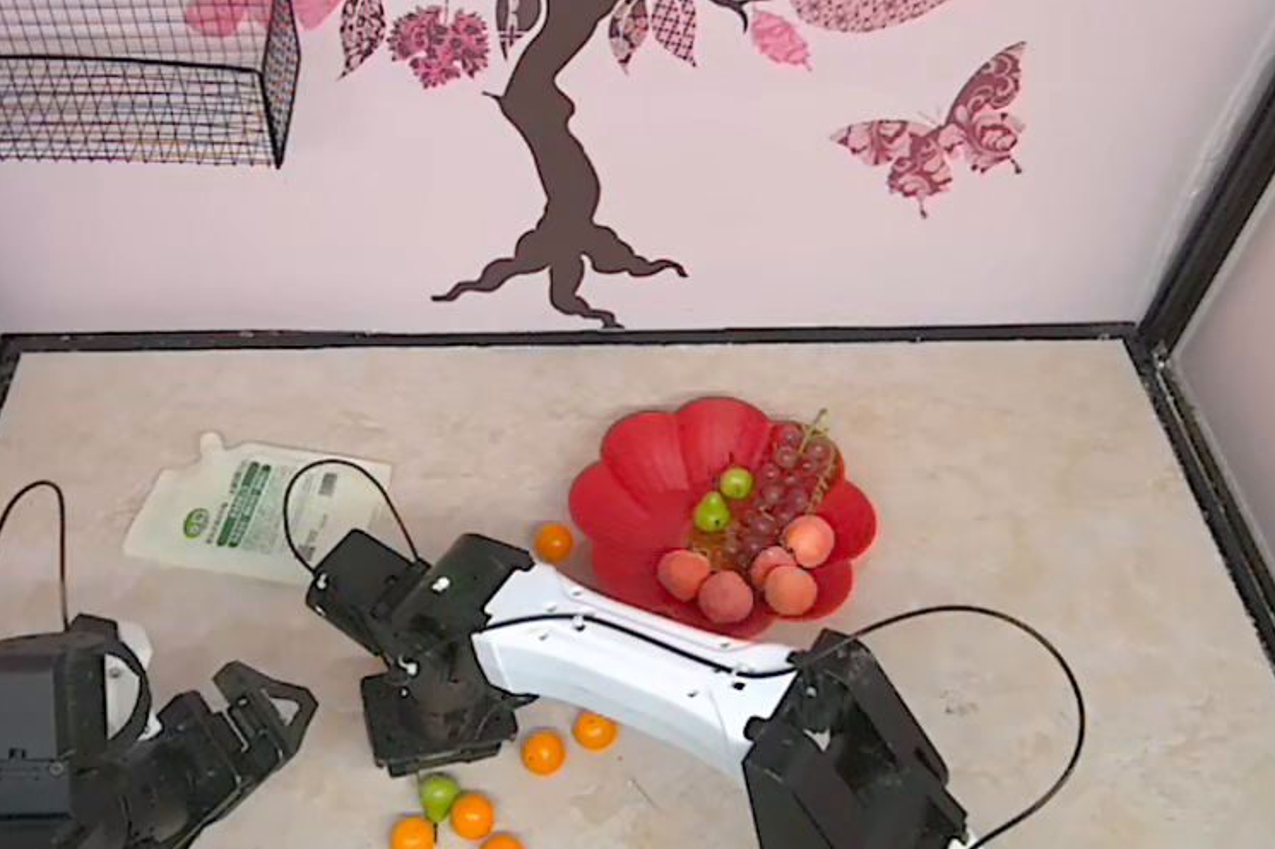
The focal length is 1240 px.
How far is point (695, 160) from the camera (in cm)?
114.2
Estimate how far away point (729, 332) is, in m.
1.247
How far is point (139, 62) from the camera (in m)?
0.813
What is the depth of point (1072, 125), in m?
1.120
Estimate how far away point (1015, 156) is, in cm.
115.5
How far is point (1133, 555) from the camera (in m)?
1.068
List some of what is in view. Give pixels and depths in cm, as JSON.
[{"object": "peach", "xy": [810, 540], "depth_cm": 103.5}, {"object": "purple grape bunch", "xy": [801, 463], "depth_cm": 105.8}, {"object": "peach", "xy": [724, 596], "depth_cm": 100.2}, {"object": "orange cluster", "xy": [413, 839], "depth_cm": 89.1}]
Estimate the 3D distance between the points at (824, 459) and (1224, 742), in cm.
37.4
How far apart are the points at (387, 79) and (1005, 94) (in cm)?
54.3
